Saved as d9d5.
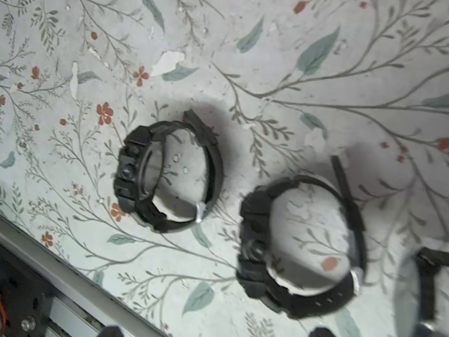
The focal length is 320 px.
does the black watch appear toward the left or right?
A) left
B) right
B
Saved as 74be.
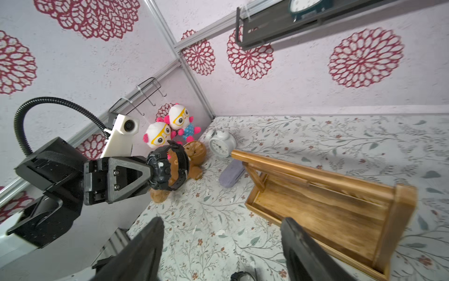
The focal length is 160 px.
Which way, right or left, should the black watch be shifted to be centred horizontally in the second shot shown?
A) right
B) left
A
